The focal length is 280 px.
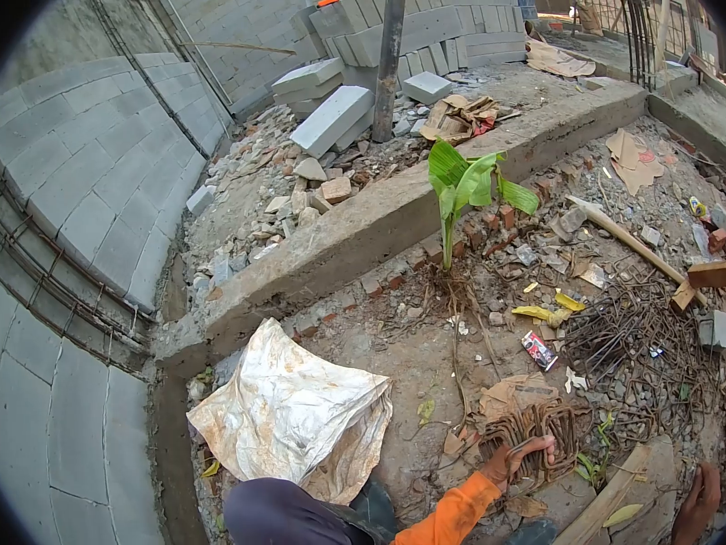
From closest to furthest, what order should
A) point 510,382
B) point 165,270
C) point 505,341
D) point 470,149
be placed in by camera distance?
point 510,382
point 505,341
point 470,149
point 165,270

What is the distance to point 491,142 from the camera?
75.3 cm

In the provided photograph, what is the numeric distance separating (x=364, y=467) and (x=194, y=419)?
1.737 ft

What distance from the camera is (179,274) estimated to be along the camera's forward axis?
3.922 ft

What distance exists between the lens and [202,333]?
0.802 metres

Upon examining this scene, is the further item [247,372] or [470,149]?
[470,149]

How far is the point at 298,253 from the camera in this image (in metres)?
0.777

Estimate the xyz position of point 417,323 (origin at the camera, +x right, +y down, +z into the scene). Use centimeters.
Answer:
(15.2, 14.2, 76.7)

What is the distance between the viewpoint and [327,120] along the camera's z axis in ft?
3.182

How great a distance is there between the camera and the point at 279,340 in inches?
31.12

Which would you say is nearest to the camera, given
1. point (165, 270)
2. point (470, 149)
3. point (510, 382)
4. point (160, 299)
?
point (510, 382)

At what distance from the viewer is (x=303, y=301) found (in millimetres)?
846

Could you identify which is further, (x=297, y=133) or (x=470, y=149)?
(x=297, y=133)

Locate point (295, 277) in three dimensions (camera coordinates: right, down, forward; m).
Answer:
(-0.191, 0.013, 0.772)

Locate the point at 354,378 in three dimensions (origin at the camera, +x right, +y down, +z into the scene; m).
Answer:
(-0.024, 0.271, 0.682)

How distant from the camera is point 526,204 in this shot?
0.493 metres

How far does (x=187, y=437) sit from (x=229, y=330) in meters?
0.466

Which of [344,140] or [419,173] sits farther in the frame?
[344,140]

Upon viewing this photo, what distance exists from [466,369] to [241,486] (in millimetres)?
558

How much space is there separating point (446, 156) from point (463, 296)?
37.3 cm

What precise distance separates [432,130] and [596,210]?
664 mm

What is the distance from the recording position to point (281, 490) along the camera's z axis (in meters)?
0.260

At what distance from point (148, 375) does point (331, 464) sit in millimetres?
772
